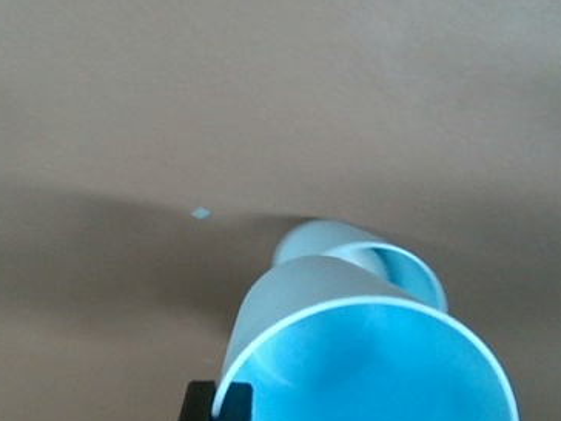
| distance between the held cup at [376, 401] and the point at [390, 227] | 152 millimetres |
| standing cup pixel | [362, 252] |
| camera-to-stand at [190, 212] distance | not in the image |
